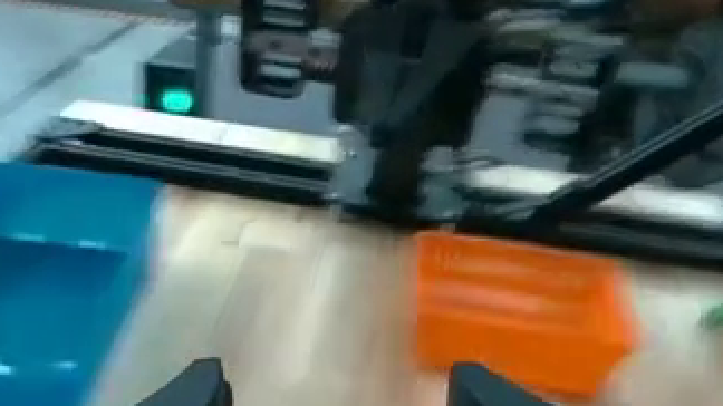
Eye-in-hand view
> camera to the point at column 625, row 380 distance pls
~21.3 inches
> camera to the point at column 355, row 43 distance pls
~14.1 inches
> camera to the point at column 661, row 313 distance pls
~24.8 inches
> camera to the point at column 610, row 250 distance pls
~28.0 inches
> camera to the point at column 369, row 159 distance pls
~30.4 inches
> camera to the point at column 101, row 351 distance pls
~17.3 inches
